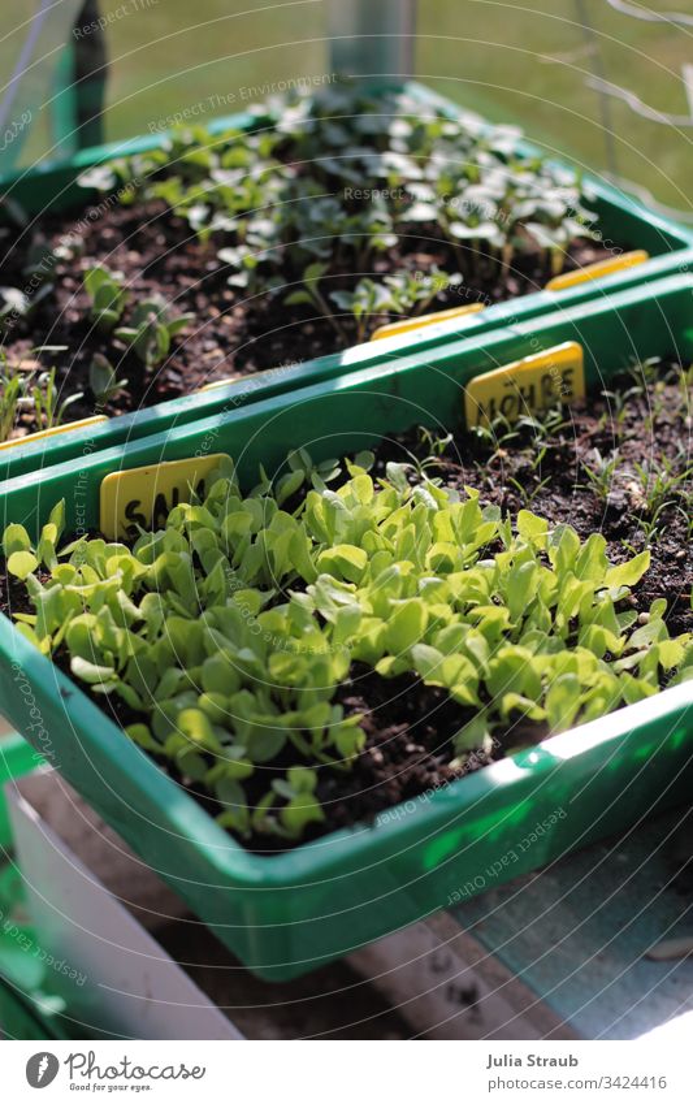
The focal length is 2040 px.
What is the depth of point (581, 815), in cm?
64.9
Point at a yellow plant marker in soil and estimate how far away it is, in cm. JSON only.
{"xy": [151, 493], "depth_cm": 72.9}
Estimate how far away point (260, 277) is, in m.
0.864
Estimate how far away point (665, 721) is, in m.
0.640
